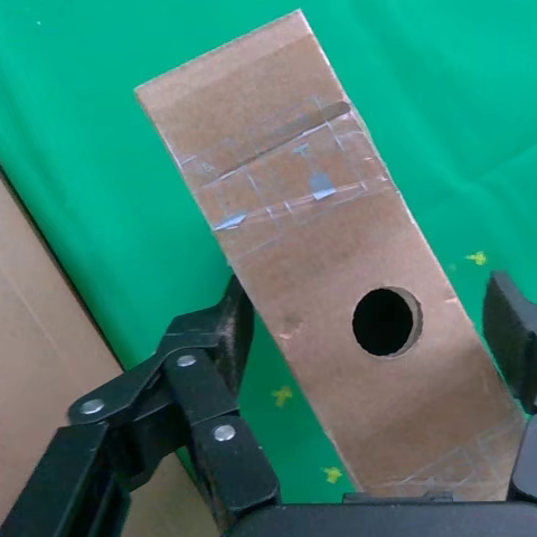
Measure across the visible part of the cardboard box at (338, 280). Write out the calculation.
Physical size ≈ 5.1 cm
Edges: (265, 321), (422, 235)
Size in pixels = √((422 − 265)² + (321 − 235)²) = 179 px
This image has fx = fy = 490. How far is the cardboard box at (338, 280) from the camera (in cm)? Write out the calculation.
Depth = focal length × physical size ÷ size in pixels = 490 × 5.1 ÷ 179 = 14.0 cm
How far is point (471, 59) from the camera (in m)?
0.356
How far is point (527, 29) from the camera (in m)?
0.357
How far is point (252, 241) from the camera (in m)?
0.137
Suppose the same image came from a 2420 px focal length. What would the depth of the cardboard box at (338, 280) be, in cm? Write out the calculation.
Depth = focal length × physical size ÷ size in pixels = 2420 × 5.1 ÷ 179 = 68.9 cm
